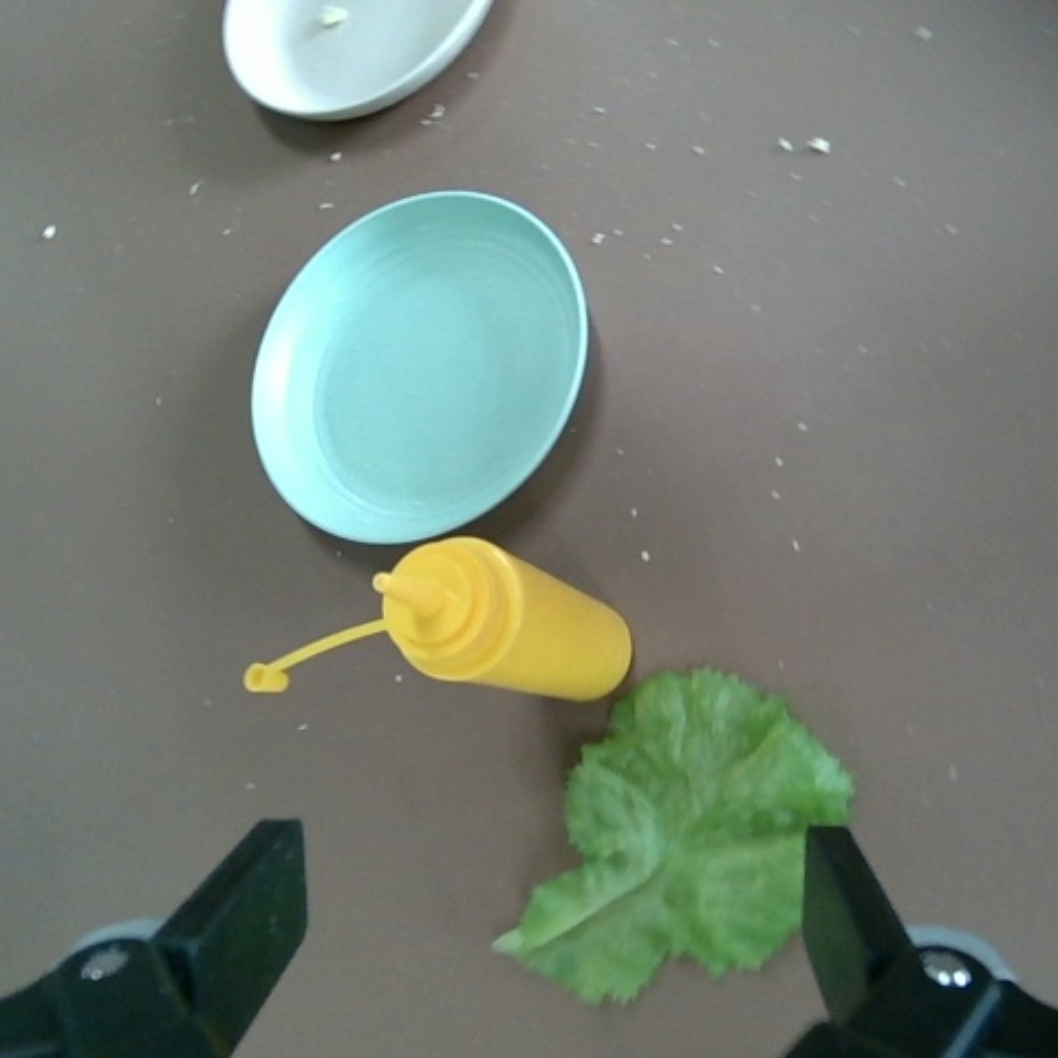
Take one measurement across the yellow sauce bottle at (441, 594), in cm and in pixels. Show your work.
Real size ≈ 4.5 cm
Opposite edges: (439, 680), (443, 541)
Apparent size = √((443 − 439)² + (680 − 541)²) = 139 px
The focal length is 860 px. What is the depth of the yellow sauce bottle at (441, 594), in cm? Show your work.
Depth = focal length × real size / apparent size = 860 × 4.5 / 139 = 27.8 cm
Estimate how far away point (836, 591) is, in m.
0.38
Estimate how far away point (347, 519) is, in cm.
44.3
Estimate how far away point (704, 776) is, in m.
0.37
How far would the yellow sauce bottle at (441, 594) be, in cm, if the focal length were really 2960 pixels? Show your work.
Depth = focal length × real size / apparent size = 2960 × 4.5 / 139 = 95.8 cm
